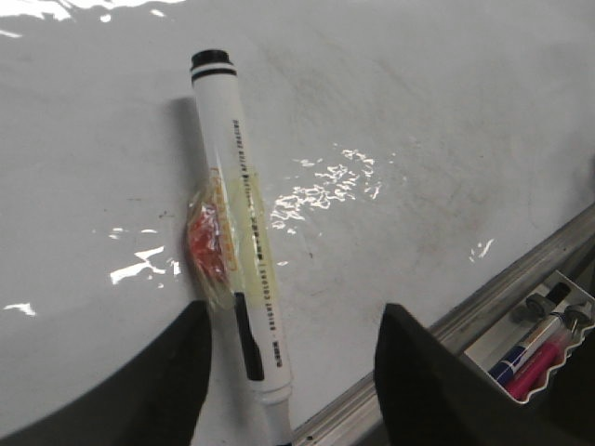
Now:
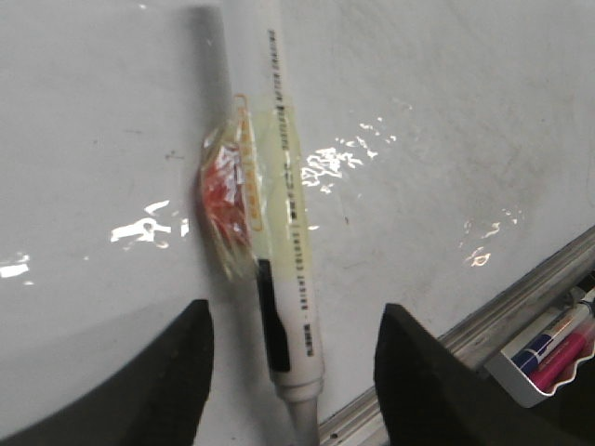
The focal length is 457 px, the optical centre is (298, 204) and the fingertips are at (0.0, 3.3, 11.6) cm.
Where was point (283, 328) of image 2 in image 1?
[256, 345]
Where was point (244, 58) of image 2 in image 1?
[216, 139]
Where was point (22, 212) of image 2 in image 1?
[52, 267]
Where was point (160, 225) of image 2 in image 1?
[157, 269]
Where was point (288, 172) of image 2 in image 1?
[254, 223]
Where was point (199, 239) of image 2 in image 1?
[188, 279]
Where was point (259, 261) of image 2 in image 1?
[236, 294]
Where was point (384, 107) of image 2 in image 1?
[337, 159]
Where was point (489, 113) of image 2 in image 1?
[431, 155]
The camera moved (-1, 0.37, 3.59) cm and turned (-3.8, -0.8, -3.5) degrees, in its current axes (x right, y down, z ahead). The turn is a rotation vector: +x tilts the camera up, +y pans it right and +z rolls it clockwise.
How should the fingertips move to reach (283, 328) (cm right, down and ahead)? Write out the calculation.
Match in image 1: (256, 345)
Lens distortion: small
Without the rotation = (256, 345) rotated by (3.8, 0.8, 3.5) degrees = (256, 310)
Parallax in x = 256 − 283 = -27 px
Pixels from centre = 256 − 298 = -42 px
Depth = (focal length × move right − pixels from centre × move ahead) ÷ parallax = (457 × (-1) − (-42) × 3.59) ÷ (-27) = (-457 − (-150.78)) ÷ (-27) = -306.22 ÷ (-27) = 11.3 cm
Right of the camera = (x − centre x) × depth ÷ focal length = (283 − 298) × 11.3 ÷ 457 = -0.4 cm
Down from the camera = (y − centre y) × depth ÷ focal length = (328 − 204) × 11.3 ÷ 457 = 3.1 cm
Offset = (right, down, depth) − fingertips = (-0.4, 3.1, 11.3) − (0.0, 3.3, 11.6) = (-0.4, -0.2, -0.3) cm
Between the fingers? yes
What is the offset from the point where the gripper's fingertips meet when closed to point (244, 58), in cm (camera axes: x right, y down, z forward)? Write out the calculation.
Match in image 1: (216, 139)
Lens distortion: small
Without the rotation = (216, 139) rotated by (3.8, 0.8, 3.5) degrees = (227, 103)
Parallax in y = 103 − 58 = 45 px
Pixels from centre = 103 − 204 = -101 px
Depth = (focal length × move down − pixels from centre × move ahead) ÷ parallax = (457 × 0.37 − (-101) × 3.59) ÷ 45 = (169.09 − (-362.59)) ÷ 45 = 531.68 ÷ 45 = 11.8 cm
Right of the camera = (x − centre x) × depth ÷ focal length = (244 − 298) × 11.8 ÷ 457 = -1.4 cm
Down from the camera = (y − centre y) × depth ÷ focal length = (58 − 204) × 11.8 ÷ 457 = -3.8 cm
Offset = (right, down, depth) − fingertips = (-1.4, -3.8, 11.8) − (0.0, 3.3, 11.6) = (-1.4, -7.1, 0.2) cm
Between the fingers? no
